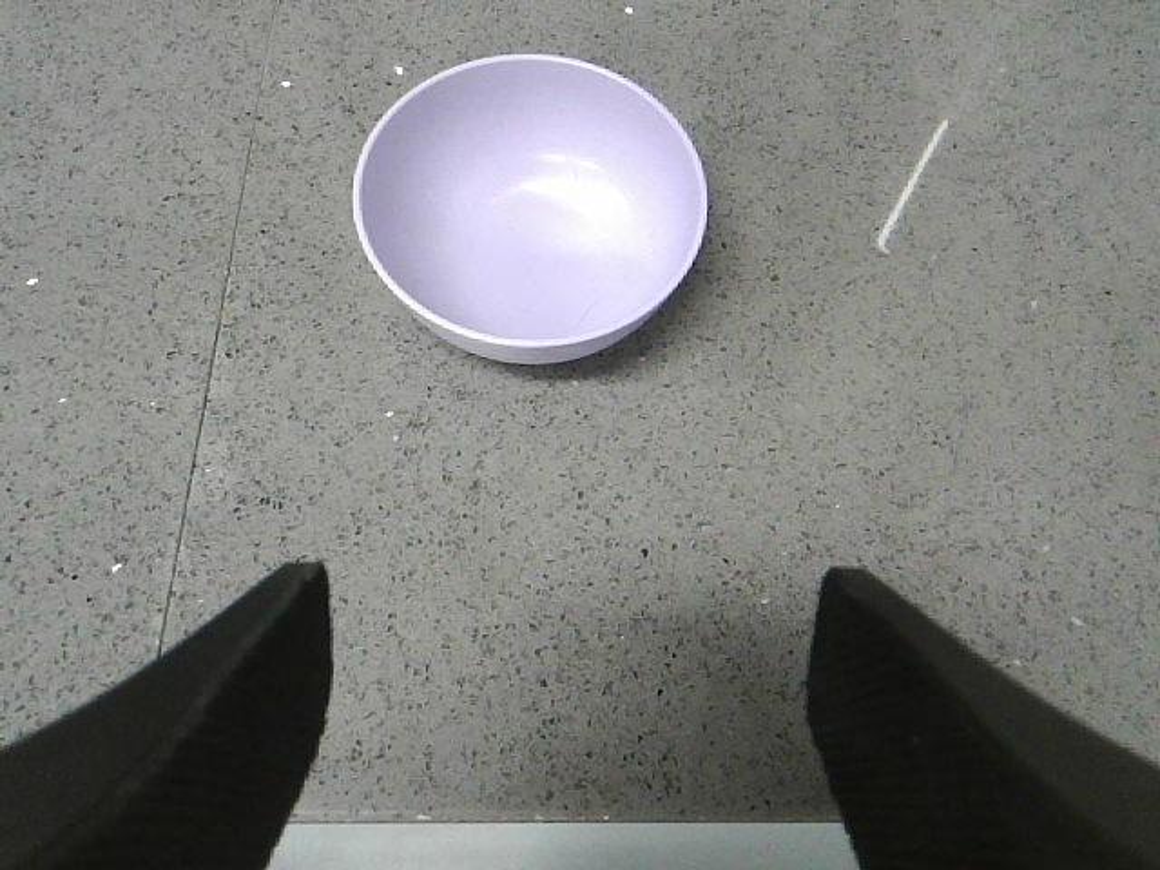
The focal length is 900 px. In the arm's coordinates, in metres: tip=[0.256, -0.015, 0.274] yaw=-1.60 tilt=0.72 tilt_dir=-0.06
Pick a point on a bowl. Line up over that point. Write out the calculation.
Bowl: at (533, 194)
Where the gripper would land: (547, 694)
Error right in the image ≈ -0.013 m
Error up in the image ≈ 0.207 m
Image right, in the arm's axes = (cos(yaw), sin(yaw)) = (cos(-1.60), sin(-1.60)) = (-0.029, -1.000)
Image up, in the arm's axes = (-sin(yaw), cos(yaw)) = (1.000, -0.029)
Move = error right × image right + error up × image up = -0.013 × (-0.029, -1.000) + 0.207 × (1.000, -0.029) = (0.207, 0.007) m
New position = tip + move = (0.256, -0.015) + (0.207, 0.007) = (0.463, -0.008) m
Distance to move = √(0.207² + 0.007²) = 0.207 m
Lined up before the move (within 0.02 m)? 0.207 ≥ 0.02, so no
